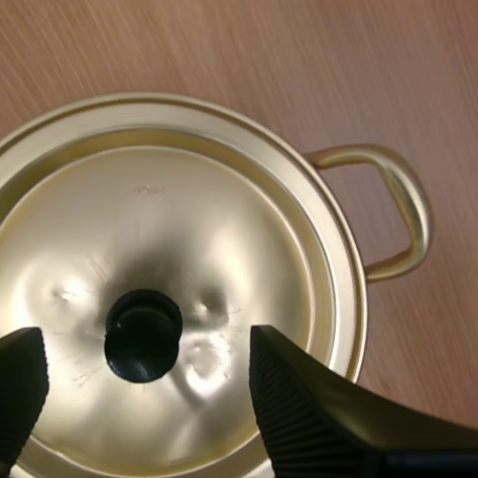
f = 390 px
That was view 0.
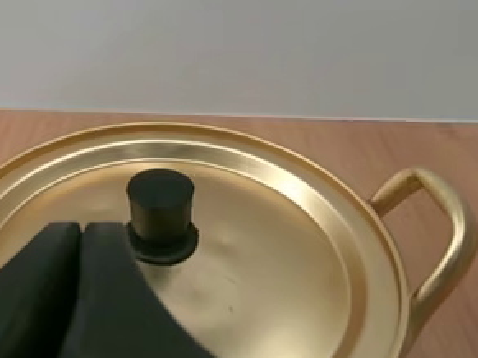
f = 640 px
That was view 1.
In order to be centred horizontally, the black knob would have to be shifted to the right.
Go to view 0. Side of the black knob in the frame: left.
